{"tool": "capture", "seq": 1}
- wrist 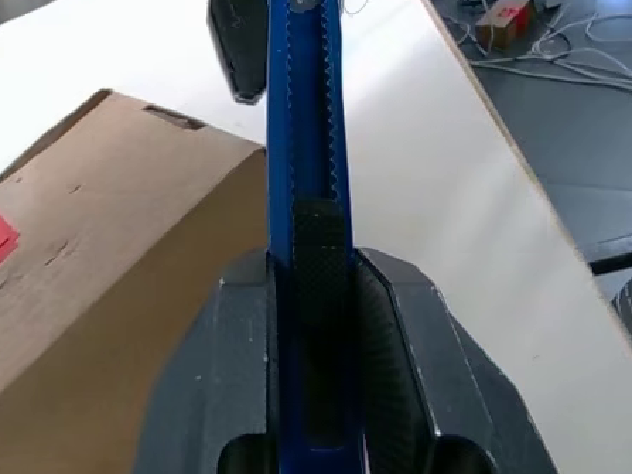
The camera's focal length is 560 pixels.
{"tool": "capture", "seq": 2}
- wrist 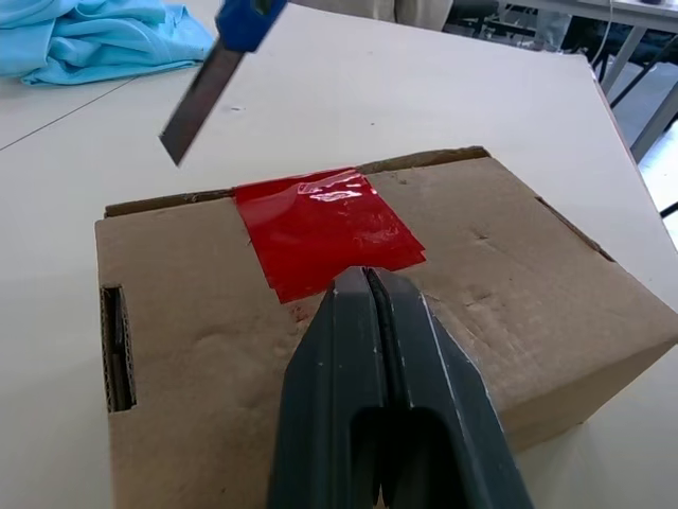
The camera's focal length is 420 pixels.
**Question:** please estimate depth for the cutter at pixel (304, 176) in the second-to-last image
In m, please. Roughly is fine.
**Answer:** 0.10

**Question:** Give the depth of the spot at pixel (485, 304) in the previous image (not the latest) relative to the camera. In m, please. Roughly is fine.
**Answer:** 0.19

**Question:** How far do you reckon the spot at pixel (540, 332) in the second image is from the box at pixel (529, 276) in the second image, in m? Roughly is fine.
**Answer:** 0.02

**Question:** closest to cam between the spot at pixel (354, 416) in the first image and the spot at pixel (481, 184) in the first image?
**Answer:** spot at pixel (354, 416) in the first image

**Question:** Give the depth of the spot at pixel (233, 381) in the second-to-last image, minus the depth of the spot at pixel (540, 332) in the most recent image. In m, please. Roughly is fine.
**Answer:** -0.04

